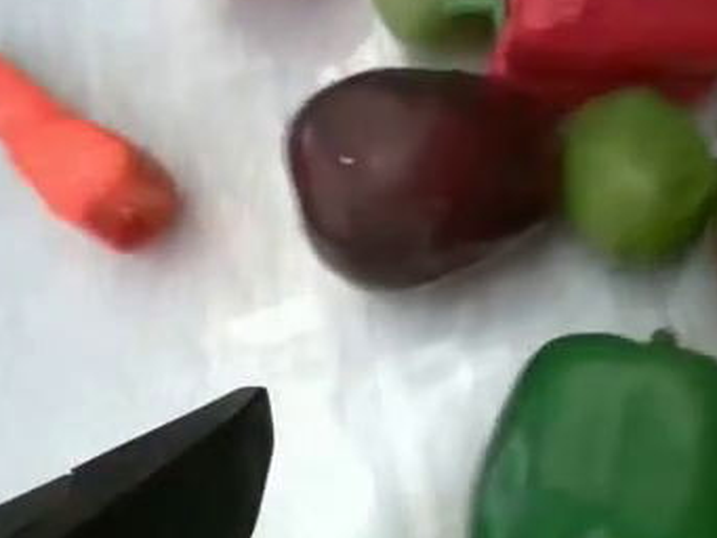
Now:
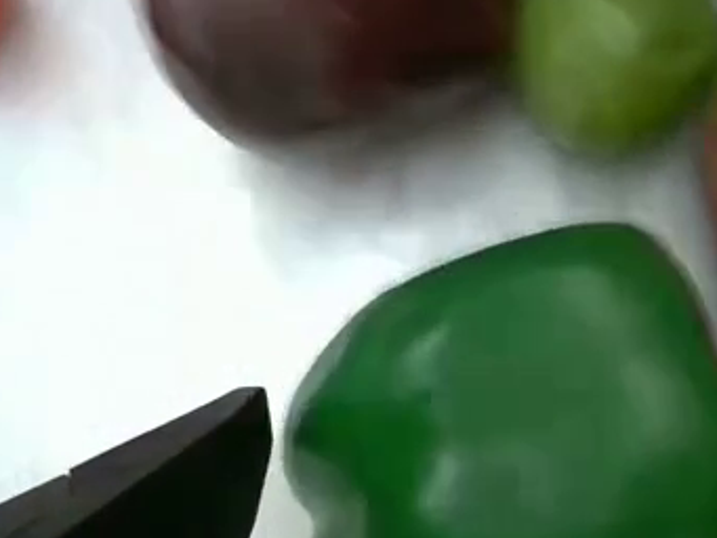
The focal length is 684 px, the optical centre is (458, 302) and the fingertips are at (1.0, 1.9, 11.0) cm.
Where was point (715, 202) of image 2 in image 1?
out of view
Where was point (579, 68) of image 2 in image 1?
[613, 209]
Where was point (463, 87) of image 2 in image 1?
[528, 233]
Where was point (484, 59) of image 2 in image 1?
[542, 213]
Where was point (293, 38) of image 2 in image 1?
[406, 220]
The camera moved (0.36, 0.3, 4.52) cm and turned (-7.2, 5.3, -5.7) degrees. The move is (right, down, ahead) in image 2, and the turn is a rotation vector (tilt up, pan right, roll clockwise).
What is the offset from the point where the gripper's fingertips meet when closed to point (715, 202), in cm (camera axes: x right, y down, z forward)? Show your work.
Same point in image 1: out of view, so can't triangulate
Depth ≈ 14.6 cm
Right of the camera = (x - centre x) · depth / focal length = (715 - 458) · 14.6 / 684 = 5.5 cm
Down from the camera = (y - centre y) · depth / focal length = (202 - 302) · 14.6 / 684 = -2.1 cm
Offset = (right, down, depth) - fingertips = (5.5, -2.1, 14.6) - (1.0, 1.9, 11.0) = (4.5, -4.0, 3.6) cm
Between the fingers? no
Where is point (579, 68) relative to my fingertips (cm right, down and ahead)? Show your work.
Same point in image 1: (613, 209)
Lens distortion: small
Corrected for the turn = (613, 209) rotated by (7.2, -5.3, 5.7) degrees = (563, 135)
Shift in y = 135 - 68 = 67 px
Pixels from centre = 135 - 302 = -167 px
Depth = (focal length · move down - pixels from centre · move ahead) / shift = (684 · 0.3 - (-167) · 4.52) / 67 = (205.2 - (-754.84)) / 67 = 960.04 / 67 = 14.3 cm
Right of the camera = (x - centre x) · depth / focal length = (579 - 458) · 14.3 / 684 = 2.5 cm
Down from the camera = (y - centre y) · depth / focal length = (68 - 302) · 14.3 / 684 = -4.9 cm
Offset = (right, down, depth) - fingertips = (2.5, -4.9, 14.3) - (1.0, 1.9, 11.0) = (1.5, -6.8, 3.3) cm
Between the fingers? no
